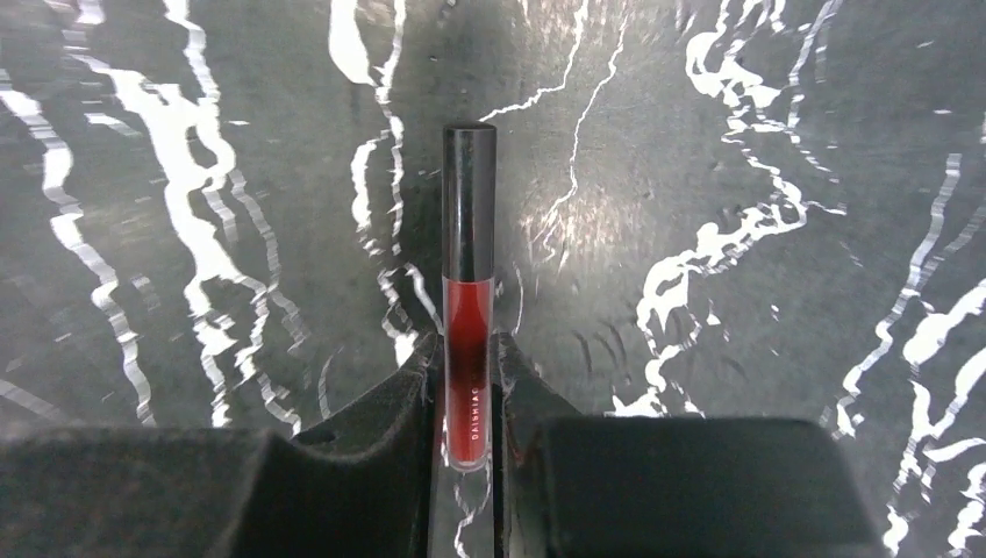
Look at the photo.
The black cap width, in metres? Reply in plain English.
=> A gripper closing on the black cap needs an opening of about 0.013 metres.
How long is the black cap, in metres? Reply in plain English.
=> The real-world length of the black cap comes to approximately 0.040 metres.
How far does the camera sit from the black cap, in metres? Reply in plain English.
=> Seen from the camera, the black cap lies at a depth of 0.122 metres.
